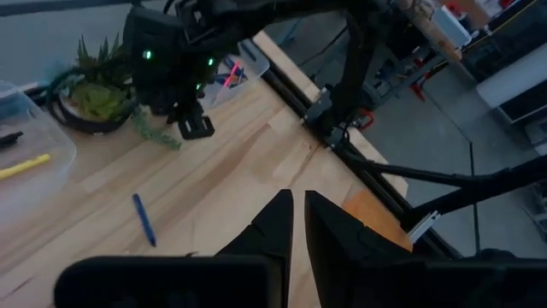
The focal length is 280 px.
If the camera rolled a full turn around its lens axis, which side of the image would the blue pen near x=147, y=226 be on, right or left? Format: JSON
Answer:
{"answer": "left"}
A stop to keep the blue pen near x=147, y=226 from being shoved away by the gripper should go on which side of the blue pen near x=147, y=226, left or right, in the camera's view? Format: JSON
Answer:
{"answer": "left"}
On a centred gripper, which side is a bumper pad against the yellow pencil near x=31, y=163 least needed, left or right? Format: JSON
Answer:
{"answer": "right"}
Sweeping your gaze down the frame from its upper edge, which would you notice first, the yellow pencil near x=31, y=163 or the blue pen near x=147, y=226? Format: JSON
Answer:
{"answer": "the yellow pencil"}
